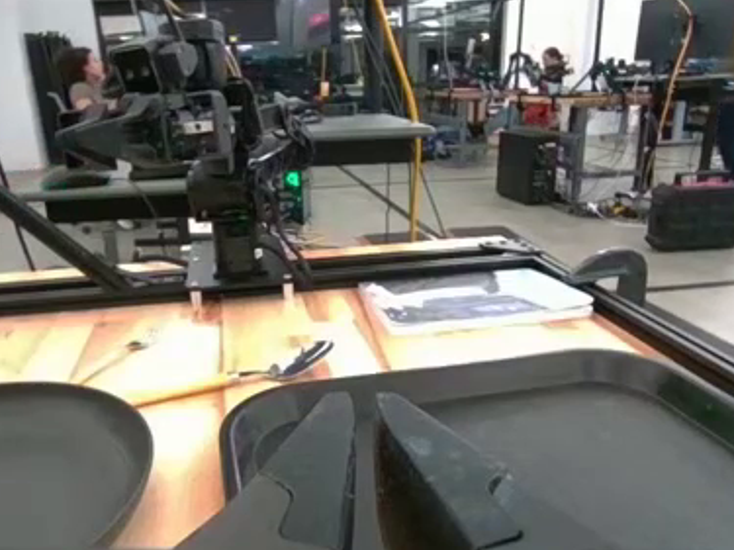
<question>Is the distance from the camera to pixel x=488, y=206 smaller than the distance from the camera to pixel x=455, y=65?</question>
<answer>yes</answer>
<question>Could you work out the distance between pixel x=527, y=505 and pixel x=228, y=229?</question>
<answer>roughly 2 feet</answer>
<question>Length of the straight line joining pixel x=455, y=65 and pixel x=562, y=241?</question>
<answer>roughly 8 feet</answer>
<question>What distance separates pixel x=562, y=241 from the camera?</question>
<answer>roughly 13 feet</answer>
